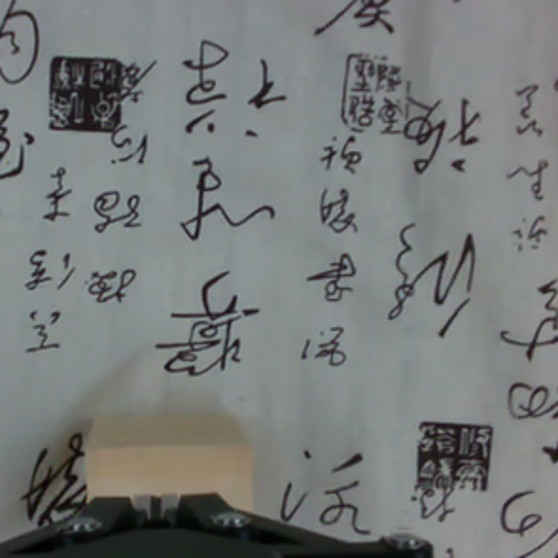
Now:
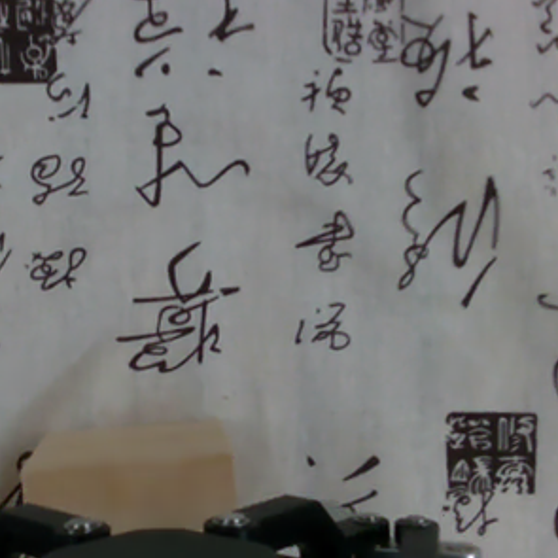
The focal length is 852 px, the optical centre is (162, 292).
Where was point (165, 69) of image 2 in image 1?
[210, 127]
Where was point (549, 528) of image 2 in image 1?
[496, 519]
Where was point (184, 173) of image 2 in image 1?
[220, 213]
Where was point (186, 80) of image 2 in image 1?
[227, 138]
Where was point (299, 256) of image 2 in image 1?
[309, 287]
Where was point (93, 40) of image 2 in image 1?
[152, 100]
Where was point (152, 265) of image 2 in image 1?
[188, 287]
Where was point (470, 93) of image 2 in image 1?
[458, 165]
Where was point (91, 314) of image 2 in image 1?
[137, 325]
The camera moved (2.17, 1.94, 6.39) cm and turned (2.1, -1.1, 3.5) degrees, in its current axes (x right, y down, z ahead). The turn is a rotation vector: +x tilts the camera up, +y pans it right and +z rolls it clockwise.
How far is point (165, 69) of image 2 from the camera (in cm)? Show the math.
Same point in image 1: (210, 127)
Lens distortion: small
Without the rotation = (210, 127) rotated by (-2.1, 1.1, -3.5) degrees = (217, 156)
Parallax in y = 156 − 69 = 87 px
Pixels from centre = 156 − 292 = -136 px
Depth = (focal length × move down − pixels from centre × move ahead) / parallax = (852 × 1.94 − (-136) × 6.39) / 87 = (1652.88 − (-869.04)) / 87 = 2521.92 / 87 = 29.0 cm
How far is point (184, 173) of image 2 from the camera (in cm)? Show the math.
Same point in image 1: (220, 213)
Lens distortion: small
Without the rotation = (220, 213) rotated by (-2.1, 1.1, -3.5) degrees = (232, 240)
Parallax in y = 240 − 173 = 67 px
Pixels from centre = 240 − 292 = -52 px
Depth = (focal length × move down − pixels from centre × move ahead) / parallax = (852 × 1.94 − (-52) × 6.39) / 67 = (1652.88 − (-332.28)) / 67 = 1985.16 / 67 = 29.6 cm
